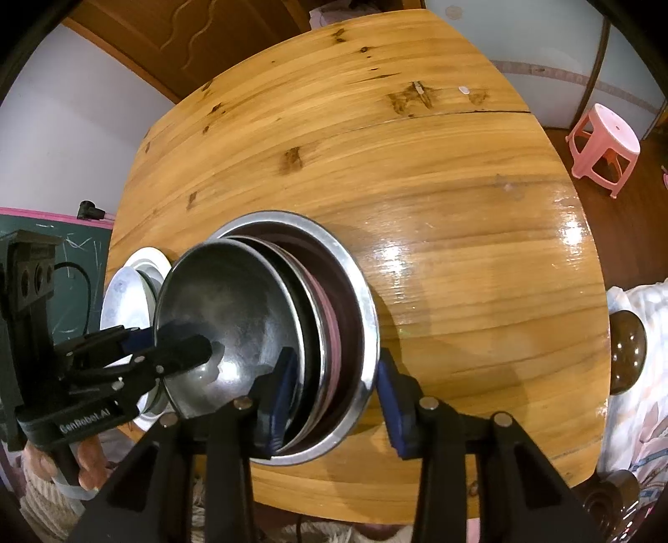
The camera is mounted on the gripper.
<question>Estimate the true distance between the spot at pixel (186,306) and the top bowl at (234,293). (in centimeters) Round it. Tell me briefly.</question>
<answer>Somewhere around 4 centimeters.</answer>
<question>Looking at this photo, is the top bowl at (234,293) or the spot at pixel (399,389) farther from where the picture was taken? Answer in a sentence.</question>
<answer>It's the top bowl at (234,293).</answer>
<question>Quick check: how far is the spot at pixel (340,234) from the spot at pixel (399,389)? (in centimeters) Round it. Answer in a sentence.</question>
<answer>The distance is about 12 centimeters.</answer>
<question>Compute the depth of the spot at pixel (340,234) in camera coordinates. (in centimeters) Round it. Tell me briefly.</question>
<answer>Looks like 18 centimeters.</answer>
